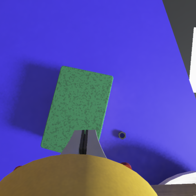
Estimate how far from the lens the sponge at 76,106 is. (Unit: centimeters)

15.3 cm.

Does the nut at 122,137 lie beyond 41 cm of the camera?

No.

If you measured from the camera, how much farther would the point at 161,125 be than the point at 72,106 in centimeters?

2.8 cm.

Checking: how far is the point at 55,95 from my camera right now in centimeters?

15.6 cm.

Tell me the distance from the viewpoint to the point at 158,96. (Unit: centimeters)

18.6 cm.

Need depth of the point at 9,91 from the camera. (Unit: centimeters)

20.0 cm.

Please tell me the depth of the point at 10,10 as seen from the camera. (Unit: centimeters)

21.4 cm.

